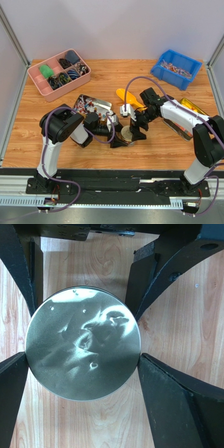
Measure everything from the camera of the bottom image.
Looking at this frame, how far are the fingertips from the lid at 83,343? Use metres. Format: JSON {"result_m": 0.016}
